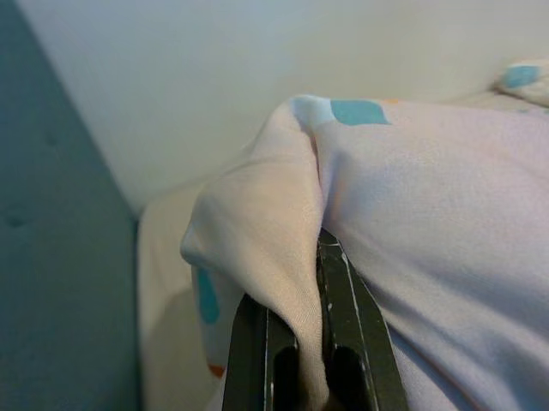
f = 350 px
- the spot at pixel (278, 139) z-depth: 0.12 m
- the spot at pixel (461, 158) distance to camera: 0.10 m
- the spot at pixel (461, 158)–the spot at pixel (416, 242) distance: 0.03 m
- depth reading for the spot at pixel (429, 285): 0.08 m
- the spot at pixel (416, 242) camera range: 0.09 m
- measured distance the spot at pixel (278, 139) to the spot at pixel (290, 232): 0.04 m
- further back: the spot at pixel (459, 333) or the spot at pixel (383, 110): the spot at pixel (383, 110)
